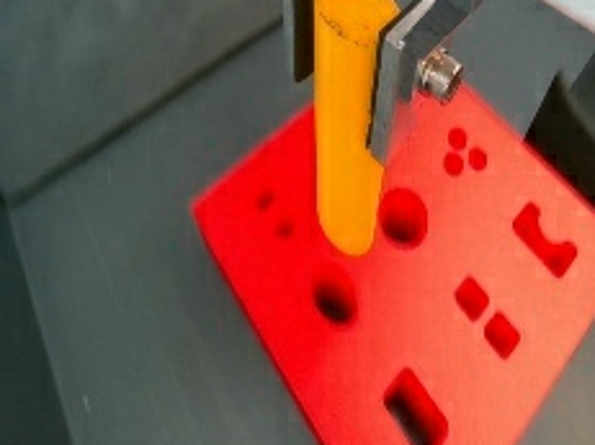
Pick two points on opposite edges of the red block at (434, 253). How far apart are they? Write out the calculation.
Actual size ≈ 22.7 cm
Endpoints: (294, 394), (532, 155)
Size in pixels = √((532 - 294)² + (394 - 155)²) = 337 px
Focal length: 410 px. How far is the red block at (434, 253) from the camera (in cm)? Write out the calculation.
Distance = focal length · actual size / size in pixels = 410 · 22.7 / 337 = 27.6 cm
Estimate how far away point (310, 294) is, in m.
0.274
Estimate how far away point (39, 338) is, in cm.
30.9
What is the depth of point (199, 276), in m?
0.333
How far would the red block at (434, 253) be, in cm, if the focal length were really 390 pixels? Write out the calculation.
Distance = focal length · actual size / size in pixels = 390 · 22.7 / 337 = 26.3 cm
